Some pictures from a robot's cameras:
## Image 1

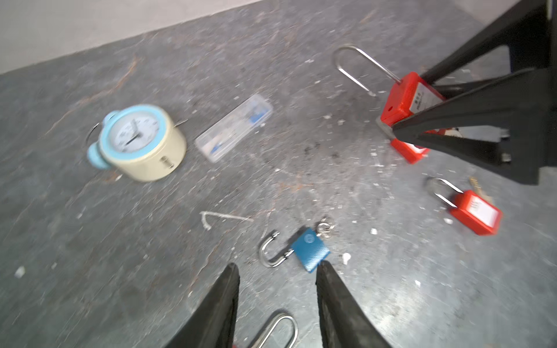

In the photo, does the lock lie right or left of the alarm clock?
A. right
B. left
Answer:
A.
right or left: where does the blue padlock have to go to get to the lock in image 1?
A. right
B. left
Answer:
A.
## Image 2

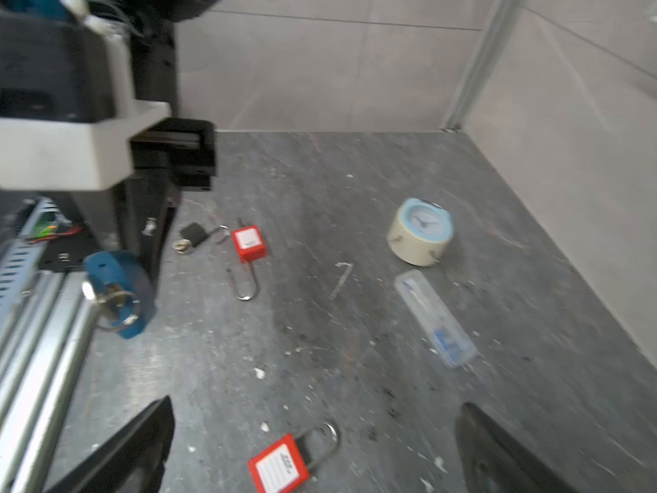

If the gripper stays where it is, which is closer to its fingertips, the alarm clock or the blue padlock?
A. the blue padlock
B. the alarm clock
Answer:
A.
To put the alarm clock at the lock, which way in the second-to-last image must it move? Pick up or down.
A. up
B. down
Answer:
B.
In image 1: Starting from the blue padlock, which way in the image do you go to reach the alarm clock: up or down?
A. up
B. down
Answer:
A.
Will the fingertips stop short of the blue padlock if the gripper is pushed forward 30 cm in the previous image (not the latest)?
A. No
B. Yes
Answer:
A.
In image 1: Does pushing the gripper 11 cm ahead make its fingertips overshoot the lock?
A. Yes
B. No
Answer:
B.
